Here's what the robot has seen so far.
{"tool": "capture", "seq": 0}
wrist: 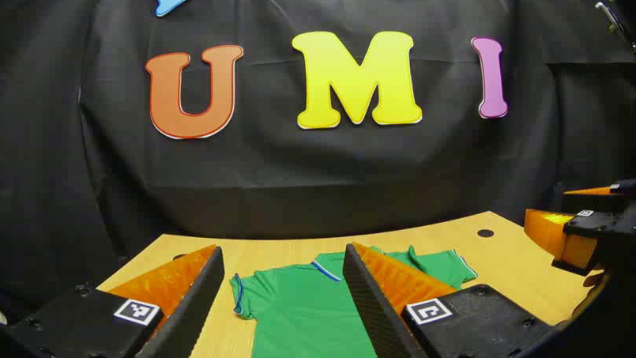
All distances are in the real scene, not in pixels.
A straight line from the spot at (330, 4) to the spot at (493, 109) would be 59.1 cm long.
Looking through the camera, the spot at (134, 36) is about 52.1 cm away.
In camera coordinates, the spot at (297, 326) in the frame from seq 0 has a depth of 33.7 cm.
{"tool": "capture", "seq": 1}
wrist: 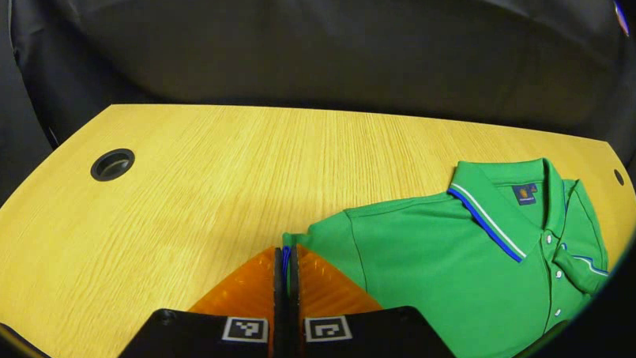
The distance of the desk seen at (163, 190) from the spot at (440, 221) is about 21.8 cm.
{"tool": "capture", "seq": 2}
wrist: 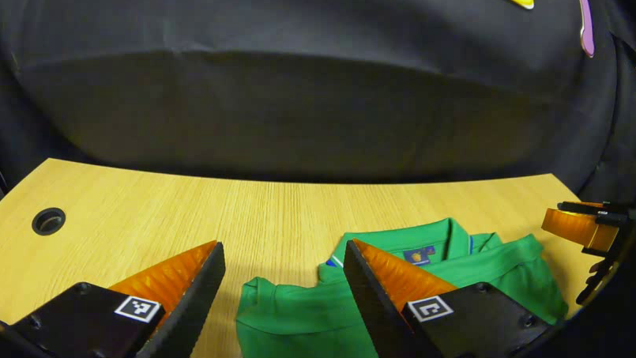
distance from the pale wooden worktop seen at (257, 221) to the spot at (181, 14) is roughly 26.0 cm
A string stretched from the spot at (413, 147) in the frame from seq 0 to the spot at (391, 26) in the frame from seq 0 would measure 40.2 cm.
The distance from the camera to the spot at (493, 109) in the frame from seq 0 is 58.1 cm.
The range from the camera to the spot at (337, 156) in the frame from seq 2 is 30.9 cm.
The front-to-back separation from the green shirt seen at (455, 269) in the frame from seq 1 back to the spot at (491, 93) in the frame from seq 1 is 10.4 cm.
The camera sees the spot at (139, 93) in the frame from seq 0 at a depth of 55.9 cm.
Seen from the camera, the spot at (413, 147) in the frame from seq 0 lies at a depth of 64.4 cm.
